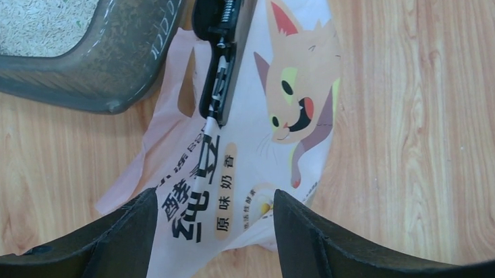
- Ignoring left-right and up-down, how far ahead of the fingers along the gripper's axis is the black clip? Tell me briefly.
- 5.7 centimeters.
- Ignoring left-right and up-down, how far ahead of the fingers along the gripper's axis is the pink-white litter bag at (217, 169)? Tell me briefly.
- 1.7 centimeters.
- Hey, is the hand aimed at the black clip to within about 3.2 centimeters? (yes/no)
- No.
